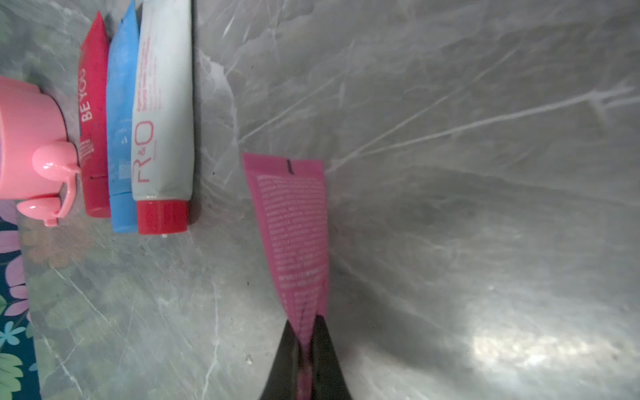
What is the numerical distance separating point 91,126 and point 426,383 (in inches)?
10.17

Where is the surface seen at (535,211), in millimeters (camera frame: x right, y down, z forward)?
(81, 4, 81)

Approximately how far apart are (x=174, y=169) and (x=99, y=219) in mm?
141

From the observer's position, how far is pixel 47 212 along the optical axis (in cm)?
23.5

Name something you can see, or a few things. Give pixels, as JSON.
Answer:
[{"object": "pink toothpaste tube", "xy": [295, 225]}]

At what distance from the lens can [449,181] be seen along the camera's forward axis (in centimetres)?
9.1

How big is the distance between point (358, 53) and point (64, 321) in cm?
38.5

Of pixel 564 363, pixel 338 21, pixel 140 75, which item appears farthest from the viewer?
pixel 140 75

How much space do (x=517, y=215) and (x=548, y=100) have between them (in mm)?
39

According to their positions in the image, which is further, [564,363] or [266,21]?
[266,21]

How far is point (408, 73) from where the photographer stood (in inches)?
3.74

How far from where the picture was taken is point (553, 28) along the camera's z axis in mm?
76

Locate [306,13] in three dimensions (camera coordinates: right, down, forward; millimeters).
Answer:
(-2, -88, 112)

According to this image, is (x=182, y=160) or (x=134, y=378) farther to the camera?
(x=134, y=378)

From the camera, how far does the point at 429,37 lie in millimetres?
91

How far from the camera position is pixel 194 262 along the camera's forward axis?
15.5 cm

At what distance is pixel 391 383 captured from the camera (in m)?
0.105

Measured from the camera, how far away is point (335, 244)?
11.3 centimetres
